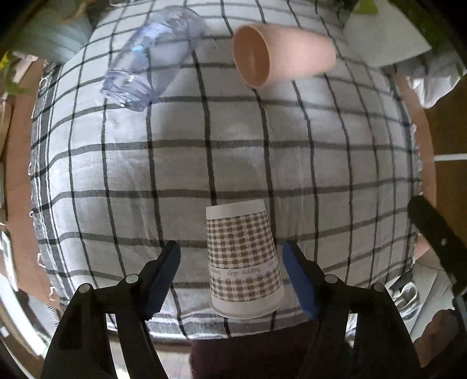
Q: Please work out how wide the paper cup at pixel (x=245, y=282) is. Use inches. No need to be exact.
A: Around 2 inches, I'd say.
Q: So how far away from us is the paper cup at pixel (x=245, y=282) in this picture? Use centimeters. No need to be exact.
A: It's 12 centimeters away.
